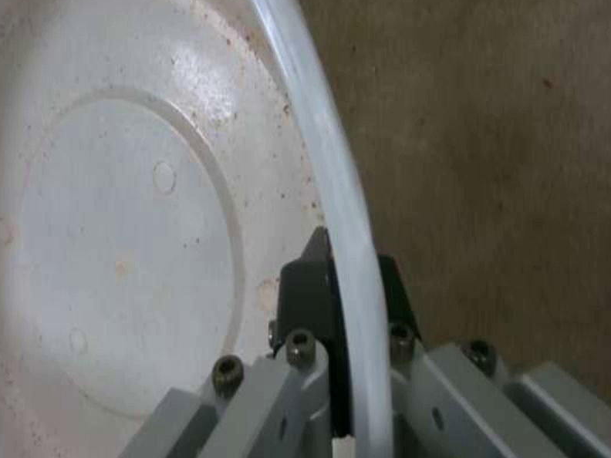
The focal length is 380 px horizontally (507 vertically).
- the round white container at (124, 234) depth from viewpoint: 18 cm
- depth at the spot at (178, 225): 18 cm
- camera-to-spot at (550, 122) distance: 62 cm
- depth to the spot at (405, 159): 73 cm
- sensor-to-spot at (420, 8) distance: 68 cm
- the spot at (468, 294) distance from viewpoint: 72 cm
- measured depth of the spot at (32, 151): 19 cm
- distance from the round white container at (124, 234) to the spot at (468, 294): 68 cm
